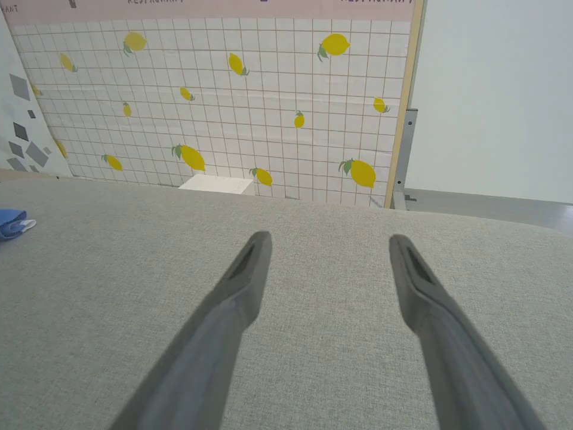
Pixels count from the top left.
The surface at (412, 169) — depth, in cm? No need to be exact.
Roughly 101 cm
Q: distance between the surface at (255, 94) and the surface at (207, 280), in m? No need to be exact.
Roughly 0.70 m
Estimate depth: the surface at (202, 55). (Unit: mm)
Roughly 853 mm
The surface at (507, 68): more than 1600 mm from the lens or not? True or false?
False
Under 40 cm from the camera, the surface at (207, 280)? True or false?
True
